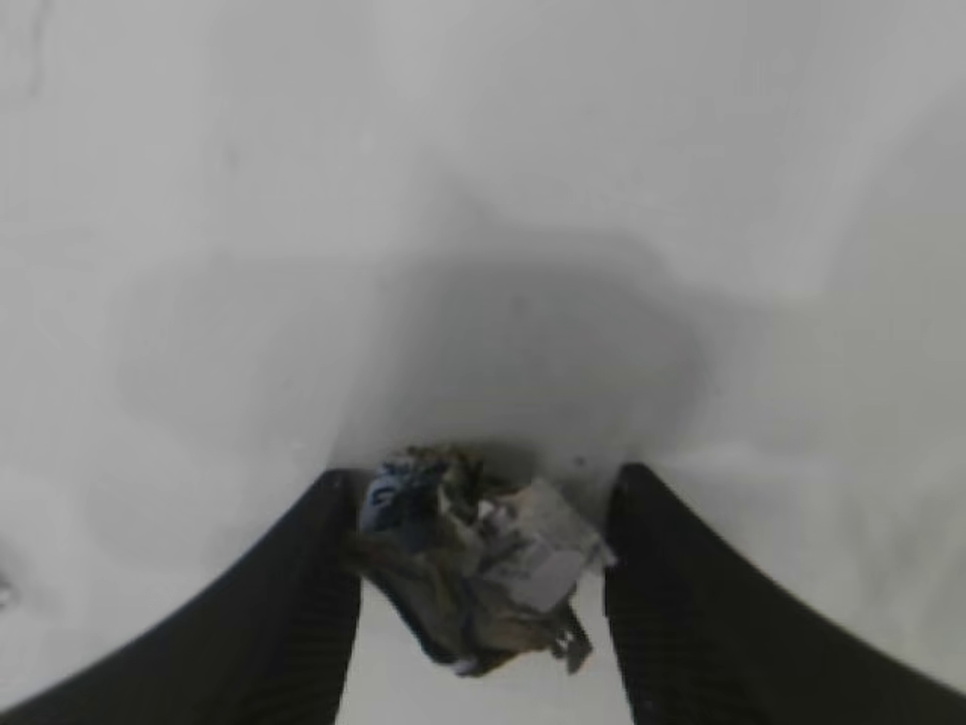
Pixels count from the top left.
Measure how far the paper scrap seen at (476, 567) is from the gripper's fingertips. (in m) Number only. 0.023
